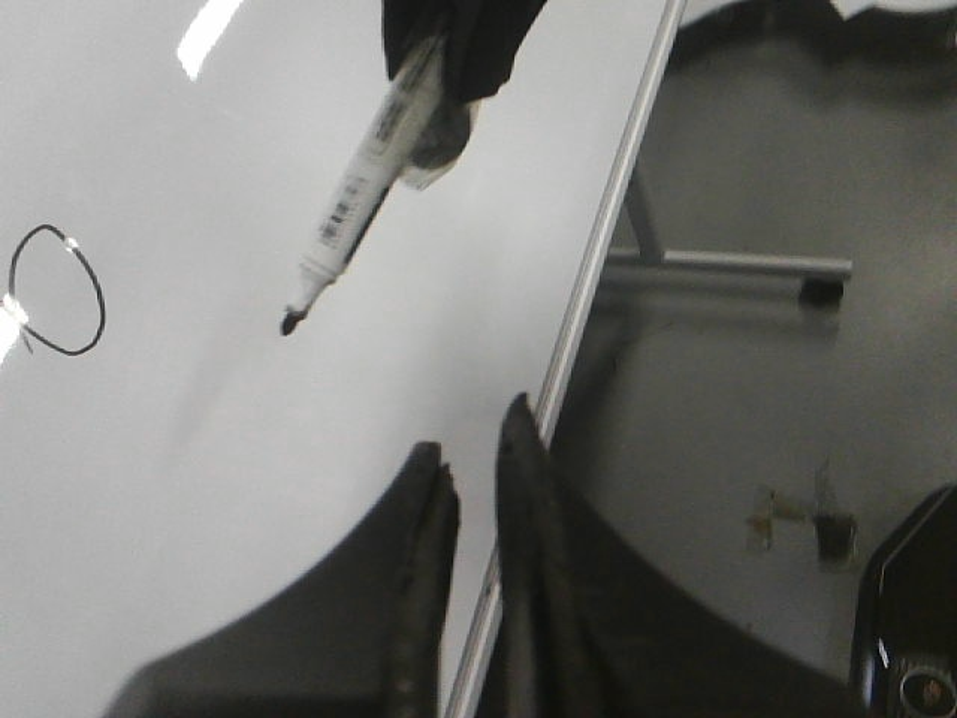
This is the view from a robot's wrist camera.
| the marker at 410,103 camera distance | 21.9 cm. |
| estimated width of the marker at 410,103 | 1.3 cm. |
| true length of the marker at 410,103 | 10.5 cm. |
